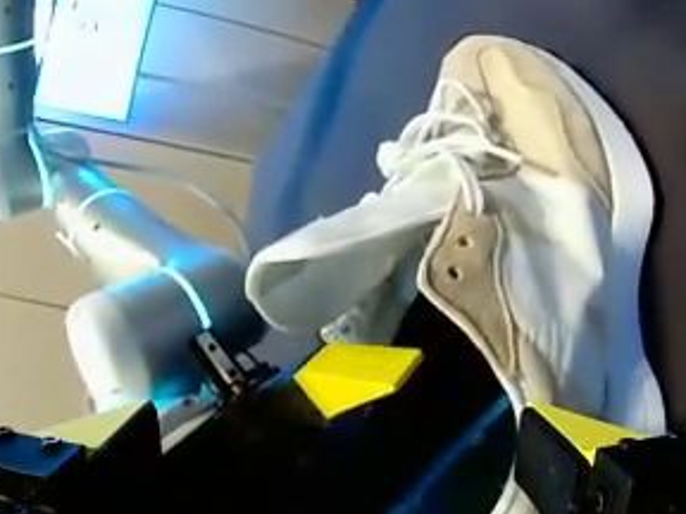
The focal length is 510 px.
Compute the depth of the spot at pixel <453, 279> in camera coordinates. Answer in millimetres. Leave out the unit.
162
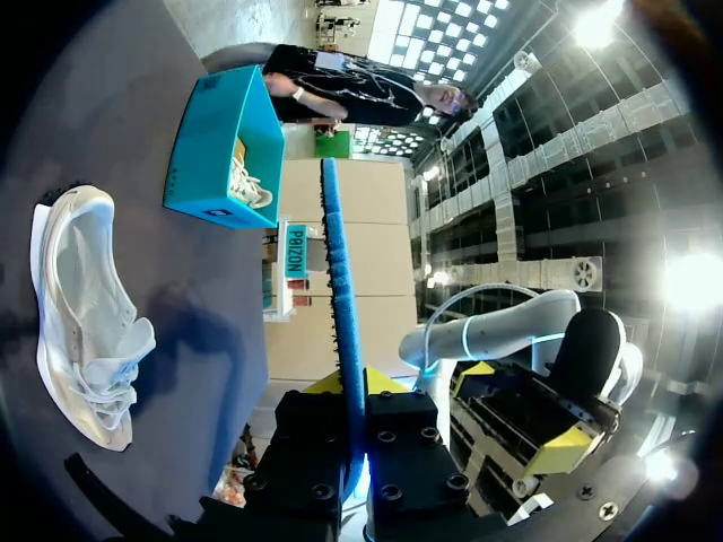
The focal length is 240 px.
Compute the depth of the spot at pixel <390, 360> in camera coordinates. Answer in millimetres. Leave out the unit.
2187
